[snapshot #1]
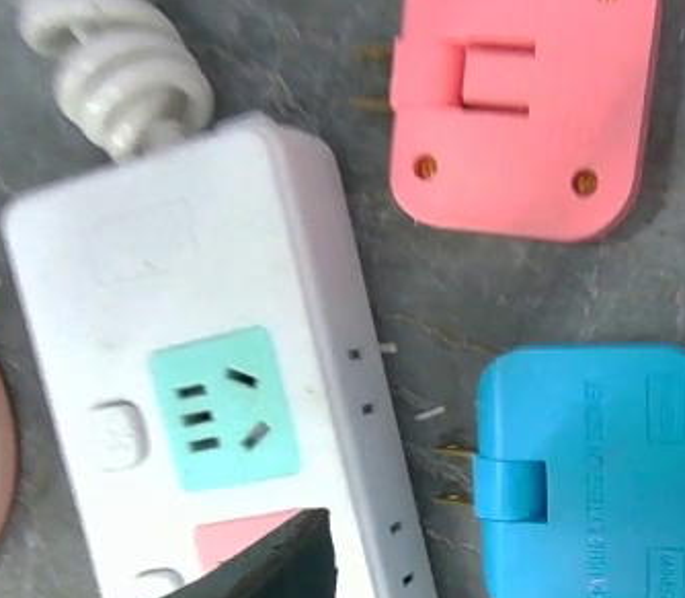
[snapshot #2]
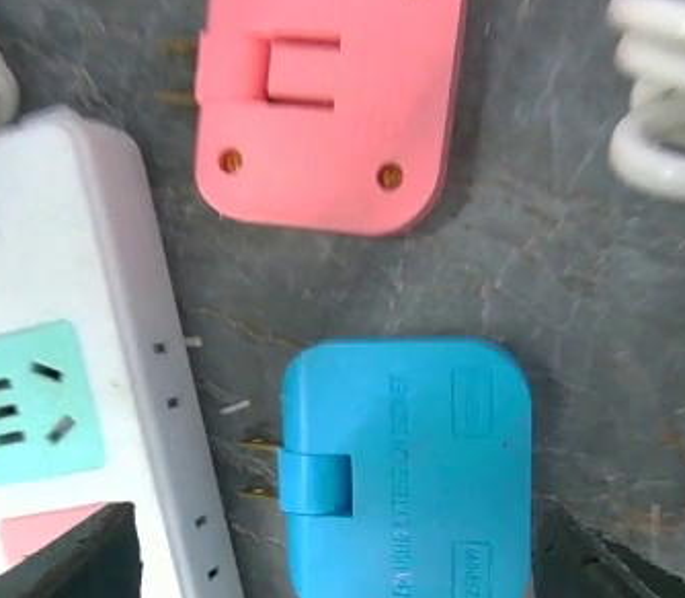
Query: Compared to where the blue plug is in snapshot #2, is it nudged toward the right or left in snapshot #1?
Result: right
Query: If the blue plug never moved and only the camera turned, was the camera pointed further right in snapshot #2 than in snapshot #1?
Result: yes
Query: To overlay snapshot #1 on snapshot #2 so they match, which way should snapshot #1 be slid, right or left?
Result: left
